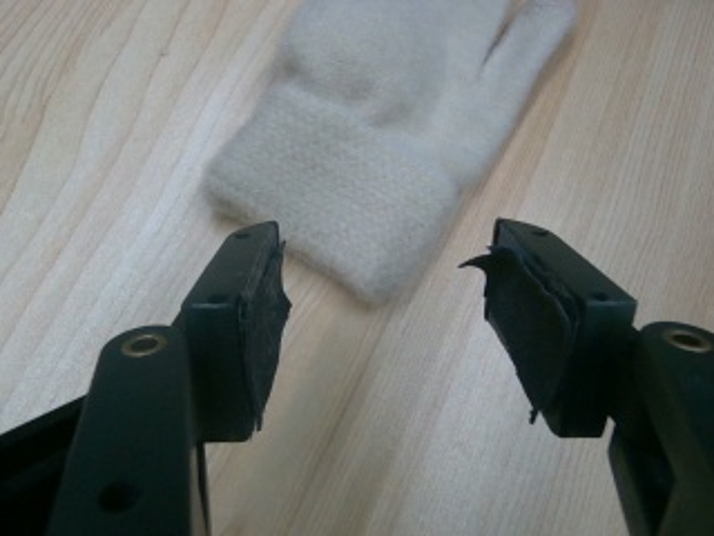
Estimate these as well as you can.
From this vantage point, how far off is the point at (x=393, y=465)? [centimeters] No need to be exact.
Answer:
Approx. 15 centimeters
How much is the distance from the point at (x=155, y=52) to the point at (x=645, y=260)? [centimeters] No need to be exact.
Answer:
Approx. 21 centimeters
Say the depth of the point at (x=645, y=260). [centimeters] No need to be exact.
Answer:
Approx. 18 centimeters
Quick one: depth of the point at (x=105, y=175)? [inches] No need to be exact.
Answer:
Approx. 7 inches
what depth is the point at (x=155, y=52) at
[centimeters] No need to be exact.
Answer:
Approx. 19 centimeters
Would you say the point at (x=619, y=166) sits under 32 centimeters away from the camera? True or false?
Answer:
True
